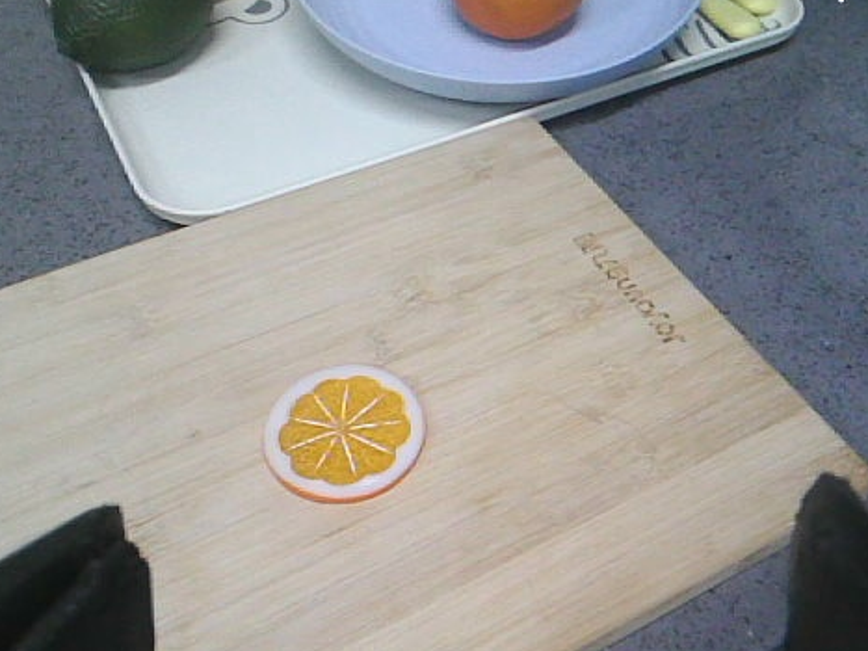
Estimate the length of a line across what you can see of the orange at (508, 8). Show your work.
True size ≈ 6.5 cm
Opposite edges: (458, 8), (577, 8)
Size in the image = 577 - 458 = 119 px
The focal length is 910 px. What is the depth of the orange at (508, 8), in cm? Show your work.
Depth = focal length × true size / size in the image = 910 × 6.5 / 119 = 49.7 cm
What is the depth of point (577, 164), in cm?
43.9
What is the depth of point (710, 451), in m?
0.329
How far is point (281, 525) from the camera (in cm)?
30.6
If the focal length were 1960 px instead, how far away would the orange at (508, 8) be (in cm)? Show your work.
Depth = focal length × true size / size in the image = 1960 × 6.5 / 119 = 107.1 cm
